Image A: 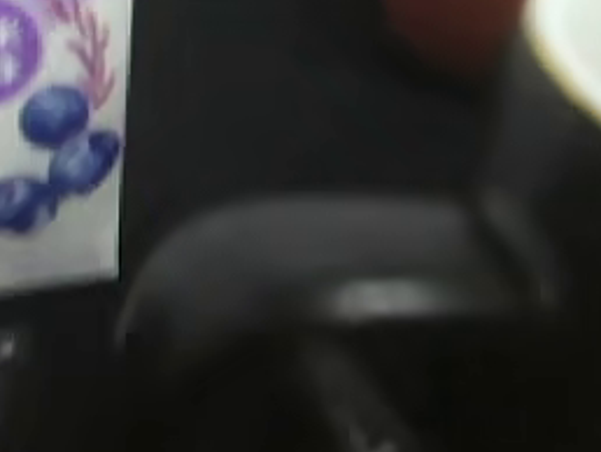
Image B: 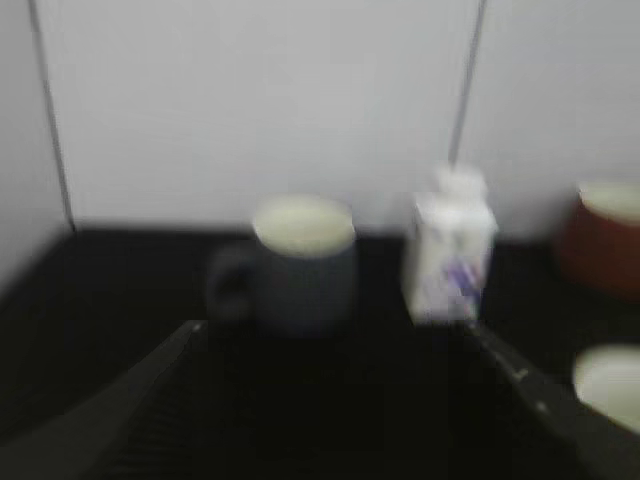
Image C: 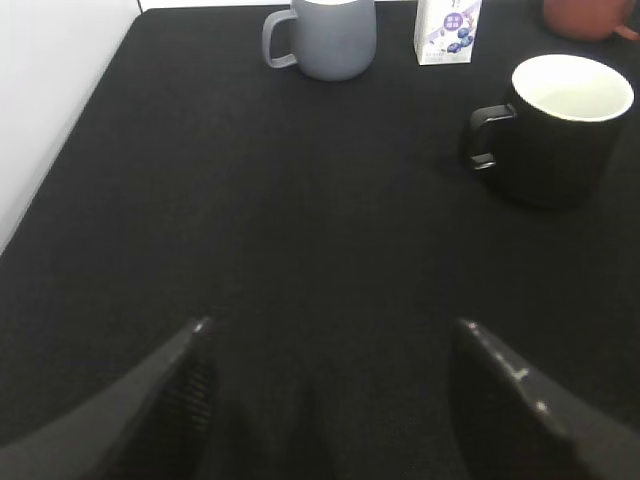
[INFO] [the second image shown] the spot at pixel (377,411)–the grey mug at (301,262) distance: 118 millimetres
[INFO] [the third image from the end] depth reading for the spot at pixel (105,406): 175 millimetres
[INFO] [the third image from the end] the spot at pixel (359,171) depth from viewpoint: 249 millimetres
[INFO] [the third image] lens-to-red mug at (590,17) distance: 534 millimetres
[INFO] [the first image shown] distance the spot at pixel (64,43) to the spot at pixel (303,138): 92 millimetres
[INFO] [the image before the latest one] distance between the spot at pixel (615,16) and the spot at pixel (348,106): 260 millimetres
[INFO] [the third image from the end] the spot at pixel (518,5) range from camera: 274 millimetres
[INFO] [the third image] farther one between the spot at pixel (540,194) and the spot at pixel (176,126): the spot at pixel (176,126)
